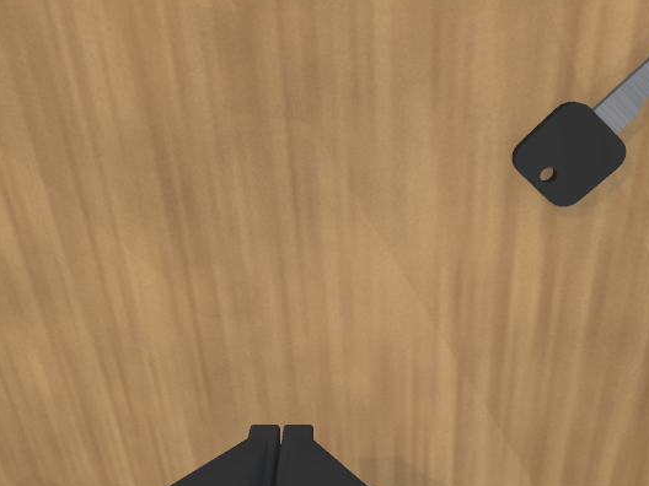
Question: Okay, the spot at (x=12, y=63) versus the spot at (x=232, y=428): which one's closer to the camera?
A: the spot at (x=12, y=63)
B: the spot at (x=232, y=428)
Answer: A: the spot at (x=12, y=63)

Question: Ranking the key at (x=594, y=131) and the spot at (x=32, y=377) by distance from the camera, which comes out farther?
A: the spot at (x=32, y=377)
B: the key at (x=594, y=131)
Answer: A: the spot at (x=32, y=377)

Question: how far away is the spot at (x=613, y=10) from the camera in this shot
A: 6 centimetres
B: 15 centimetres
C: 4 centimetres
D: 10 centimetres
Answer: D: 10 centimetres

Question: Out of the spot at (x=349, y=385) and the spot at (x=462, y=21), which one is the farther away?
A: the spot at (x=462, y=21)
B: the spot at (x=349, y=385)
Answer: B: the spot at (x=349, y=385)

